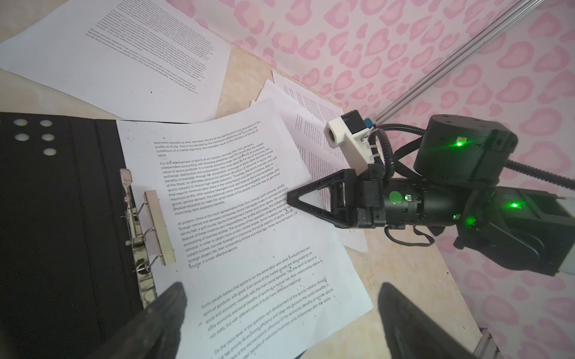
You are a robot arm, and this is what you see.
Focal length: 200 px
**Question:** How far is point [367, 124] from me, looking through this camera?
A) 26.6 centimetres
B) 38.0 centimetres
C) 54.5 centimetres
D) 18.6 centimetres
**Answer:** A) 26.6 centimetres

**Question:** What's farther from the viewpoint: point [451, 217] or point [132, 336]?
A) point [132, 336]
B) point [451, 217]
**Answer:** B) point [451, 217]

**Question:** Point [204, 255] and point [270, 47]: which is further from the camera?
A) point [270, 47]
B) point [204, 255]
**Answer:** A) point [270, 47]

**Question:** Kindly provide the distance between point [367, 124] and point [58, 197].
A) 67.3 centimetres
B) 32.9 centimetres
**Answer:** B) 32.9 centimetres

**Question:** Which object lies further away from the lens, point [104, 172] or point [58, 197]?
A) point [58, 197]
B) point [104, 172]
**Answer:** B) point [104, 172]

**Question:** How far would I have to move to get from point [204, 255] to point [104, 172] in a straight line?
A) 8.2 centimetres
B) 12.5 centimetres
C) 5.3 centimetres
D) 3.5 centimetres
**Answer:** B) 12.5 centimetres

